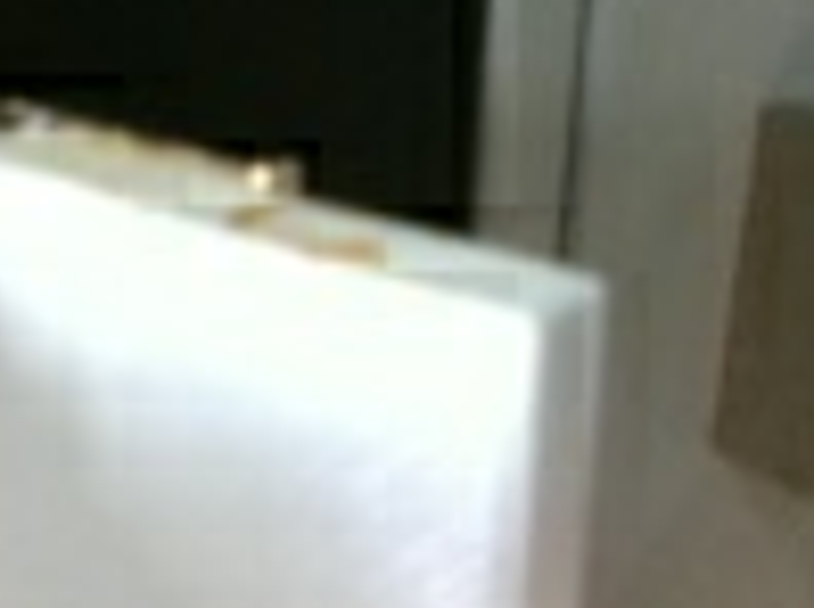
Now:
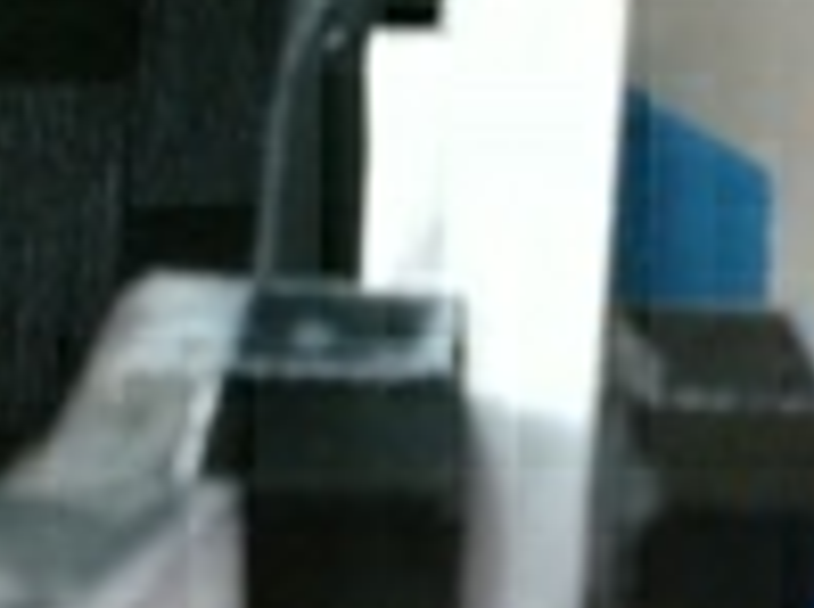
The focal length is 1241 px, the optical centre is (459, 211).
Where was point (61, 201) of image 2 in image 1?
out of view
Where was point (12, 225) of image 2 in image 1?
out of view
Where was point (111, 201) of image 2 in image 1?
out of view
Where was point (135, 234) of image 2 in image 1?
out of view
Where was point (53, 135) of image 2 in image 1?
out of view
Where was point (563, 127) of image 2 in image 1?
out of view
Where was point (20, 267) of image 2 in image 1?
out of view
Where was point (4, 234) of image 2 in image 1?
out of view
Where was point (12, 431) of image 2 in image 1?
out of view
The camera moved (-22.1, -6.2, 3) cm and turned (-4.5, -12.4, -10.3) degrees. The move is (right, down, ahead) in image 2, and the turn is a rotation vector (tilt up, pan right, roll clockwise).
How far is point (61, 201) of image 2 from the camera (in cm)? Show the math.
In image 1: out of view, so can't triangulate
Depth by eye ≈ 26.2 cm
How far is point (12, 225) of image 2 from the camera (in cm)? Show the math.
In image 1: out of view, so can't triangulate
Depth by eye ≈ 26.1 cm
